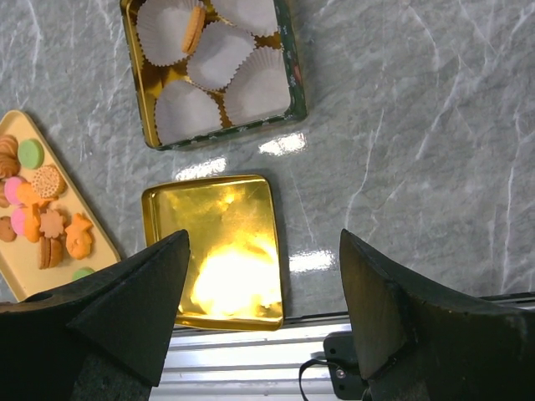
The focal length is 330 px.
Want the orange cookie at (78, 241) closer to the image centre? Push it from which side, left or right?
=> left
Suppose someone nudged the orange cookie closer to the gripper. In the camera's view, would it shift left or right?
=> right
